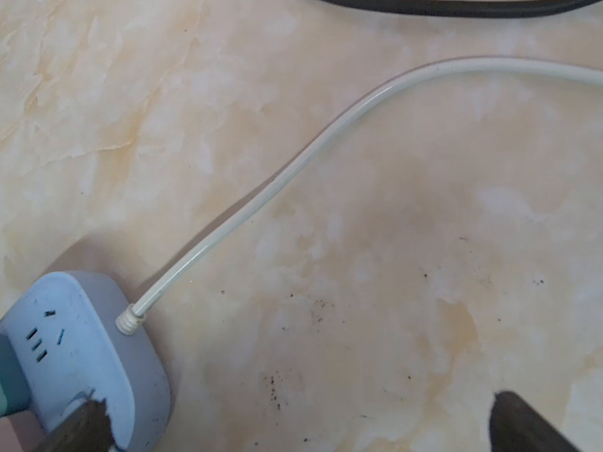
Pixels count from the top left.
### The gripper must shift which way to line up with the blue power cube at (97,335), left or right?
Left, I think.

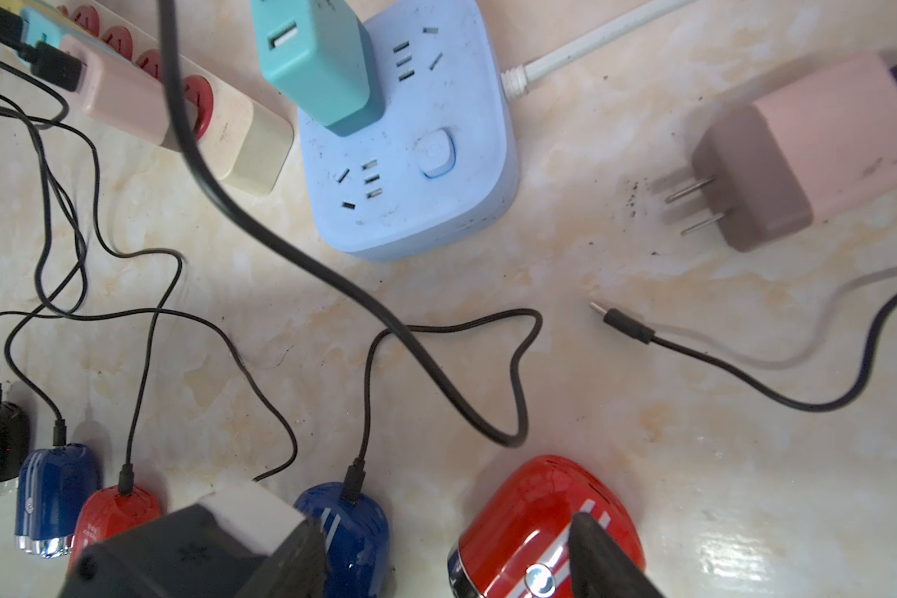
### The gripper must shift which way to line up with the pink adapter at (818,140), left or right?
Right, I think.

